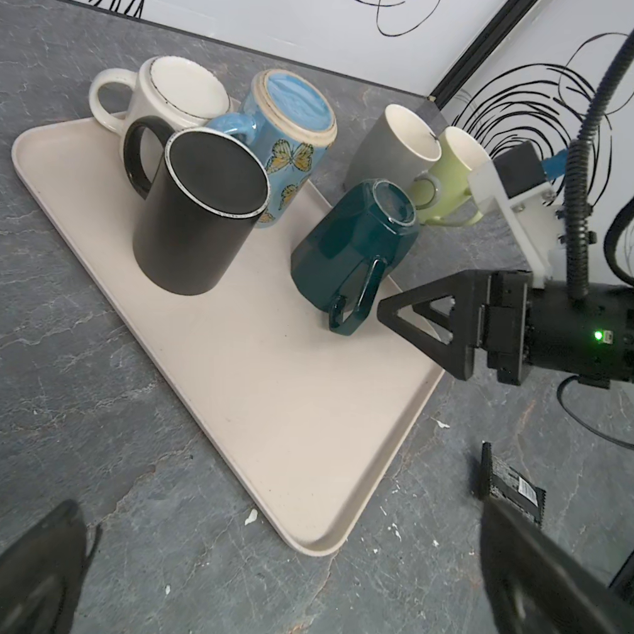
Centring the matte black cylindrical mug located at (208, 188) horizontally in the photo means moving it to the right.
If the robot picked up the beige tray located at (304, 400), it would carry it to the green mug located at (463, 154) by moving it to the right in the frame.
toward the dark teal mug located at (363, 238), the camera-relative depth direction for the green mug located at (463, 154): closer
Which way the green mug located at (463, 154) moves to reach the dark teal mug located at (363, 238), left or right in the image: left.
The green mug located at (463, 154), when compared with the glazed blue mug located at (283, 122) in the photo, sits on the right.
Toward the dark teal mug located at (363, 238), the beige tray located at (304, 400) must move in the image in this vertical direction: up.
Looking at the image, the beige tray located at (304, 400) is positioned relative to the matte black cylindrical mug located at (208, 188) in this vertical direction: down.
the matte black cylindrical mug located at (208, 188) is the destination; in depth from the camera, the green mug located at (463, 154) goes closer
